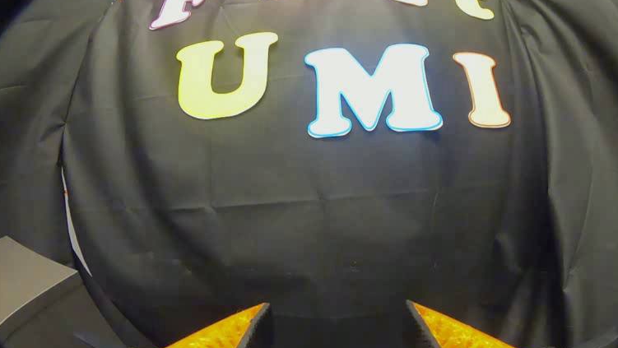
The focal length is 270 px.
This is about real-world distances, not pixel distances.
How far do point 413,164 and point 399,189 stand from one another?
0.087 metres

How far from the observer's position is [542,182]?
566 millimetres

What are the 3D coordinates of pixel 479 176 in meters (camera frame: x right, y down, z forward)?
(0.485, -0.005, 0.665)

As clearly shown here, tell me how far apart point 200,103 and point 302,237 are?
53.7cm

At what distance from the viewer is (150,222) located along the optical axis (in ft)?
2.406

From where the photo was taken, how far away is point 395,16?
2.239 ft

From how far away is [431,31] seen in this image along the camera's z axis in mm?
676

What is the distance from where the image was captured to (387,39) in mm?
683

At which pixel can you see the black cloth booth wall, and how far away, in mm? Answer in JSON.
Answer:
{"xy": [336, 226], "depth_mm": 685}

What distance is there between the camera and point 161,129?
2.397ft

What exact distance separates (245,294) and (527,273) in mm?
930

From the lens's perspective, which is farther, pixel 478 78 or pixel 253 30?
pixel 253 30

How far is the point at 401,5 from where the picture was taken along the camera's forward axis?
2.242 feet

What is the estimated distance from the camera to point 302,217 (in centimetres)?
69.7

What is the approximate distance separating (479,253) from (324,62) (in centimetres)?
80.5

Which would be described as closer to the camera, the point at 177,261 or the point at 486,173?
the point at 486,173

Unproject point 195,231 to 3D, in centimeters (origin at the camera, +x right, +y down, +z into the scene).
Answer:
(-33.8, 18.2, 72.8)
